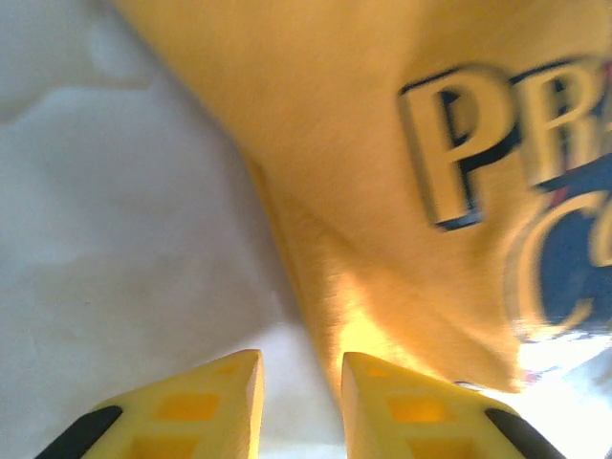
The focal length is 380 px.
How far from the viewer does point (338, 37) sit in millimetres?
78

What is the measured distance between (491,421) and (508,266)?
38 millimetres

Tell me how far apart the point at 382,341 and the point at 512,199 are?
0.168 feet

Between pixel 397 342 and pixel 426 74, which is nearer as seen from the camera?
pixel 426 74

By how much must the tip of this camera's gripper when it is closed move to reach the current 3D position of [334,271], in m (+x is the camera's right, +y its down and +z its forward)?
(0.008, -0.025, 0.001)

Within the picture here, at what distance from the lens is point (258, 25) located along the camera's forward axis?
0.253 feet

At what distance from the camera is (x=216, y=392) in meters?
0.071

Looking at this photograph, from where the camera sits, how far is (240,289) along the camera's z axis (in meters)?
0.099

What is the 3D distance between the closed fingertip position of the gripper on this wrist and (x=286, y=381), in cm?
2.4

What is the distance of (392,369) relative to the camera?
80mm

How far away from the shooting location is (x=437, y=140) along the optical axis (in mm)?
84

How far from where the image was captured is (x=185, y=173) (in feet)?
0.286

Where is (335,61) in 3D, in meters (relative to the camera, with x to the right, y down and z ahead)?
(0.007, -0.036, 0.079)

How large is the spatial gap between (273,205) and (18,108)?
5.5cm

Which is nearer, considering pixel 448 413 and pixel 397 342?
pixel 448 413

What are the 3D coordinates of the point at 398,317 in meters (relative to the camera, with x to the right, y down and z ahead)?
(0.027, 0.023, 0.102)

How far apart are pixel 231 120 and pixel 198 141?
1.0 centimetres

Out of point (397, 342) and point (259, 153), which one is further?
point (397, 342)

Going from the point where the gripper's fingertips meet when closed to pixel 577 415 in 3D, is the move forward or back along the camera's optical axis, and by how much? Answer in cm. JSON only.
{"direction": "forward", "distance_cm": 11.8}

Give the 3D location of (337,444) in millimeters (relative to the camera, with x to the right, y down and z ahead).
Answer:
(13, 74, 130)

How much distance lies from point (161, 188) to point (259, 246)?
0.028 metres

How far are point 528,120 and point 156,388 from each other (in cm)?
9.4

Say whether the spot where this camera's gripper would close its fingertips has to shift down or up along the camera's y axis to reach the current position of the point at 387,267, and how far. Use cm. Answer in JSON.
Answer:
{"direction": "up", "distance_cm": 2.6}

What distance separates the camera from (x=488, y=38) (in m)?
0.080

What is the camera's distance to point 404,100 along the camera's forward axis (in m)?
0.083
